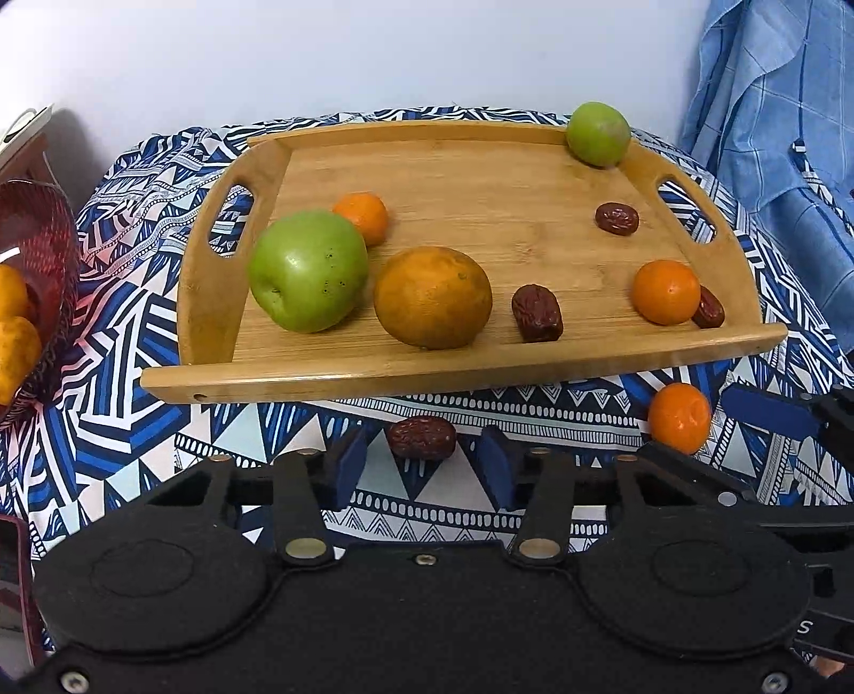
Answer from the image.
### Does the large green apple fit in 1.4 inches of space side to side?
No

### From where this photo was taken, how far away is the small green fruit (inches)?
11.0 inches

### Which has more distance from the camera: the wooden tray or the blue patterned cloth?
The blue patterned cloth

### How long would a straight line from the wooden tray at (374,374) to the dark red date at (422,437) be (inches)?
1.3 inches

